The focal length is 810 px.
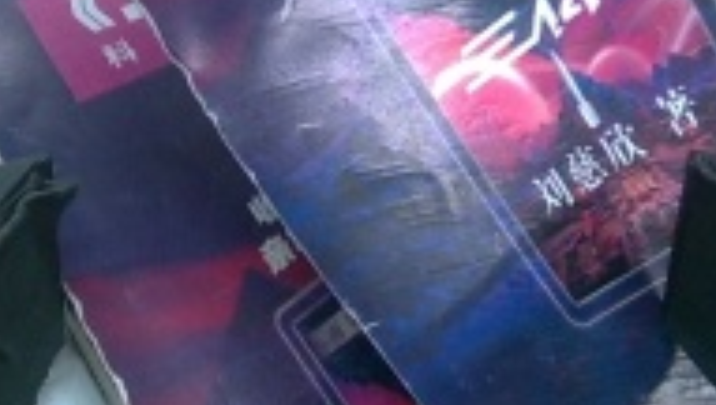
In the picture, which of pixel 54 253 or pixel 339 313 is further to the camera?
pixel 339 313

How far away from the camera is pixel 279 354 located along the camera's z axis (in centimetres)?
10.5

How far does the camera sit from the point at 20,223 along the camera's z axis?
7.8cm

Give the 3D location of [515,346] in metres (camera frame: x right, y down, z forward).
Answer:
(0.019, 0.017, 0.102)

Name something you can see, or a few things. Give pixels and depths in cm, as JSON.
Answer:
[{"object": "raised magazine", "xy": [616, 80], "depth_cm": 10.3}]

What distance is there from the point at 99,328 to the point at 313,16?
45 mm

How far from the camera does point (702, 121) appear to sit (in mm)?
105

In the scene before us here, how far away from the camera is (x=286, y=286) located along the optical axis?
0.362 ft

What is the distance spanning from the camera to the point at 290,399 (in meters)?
0.102

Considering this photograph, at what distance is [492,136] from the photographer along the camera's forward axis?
0.101 meters

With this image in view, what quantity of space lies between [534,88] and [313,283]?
0.039 m

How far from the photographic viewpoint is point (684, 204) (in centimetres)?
9.2

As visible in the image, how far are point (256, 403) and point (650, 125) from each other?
60 millimetres

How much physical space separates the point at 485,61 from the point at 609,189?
0.022 metres

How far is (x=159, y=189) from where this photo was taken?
11.3 cm

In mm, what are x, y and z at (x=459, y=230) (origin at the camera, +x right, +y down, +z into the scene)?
(12, 3, 100)
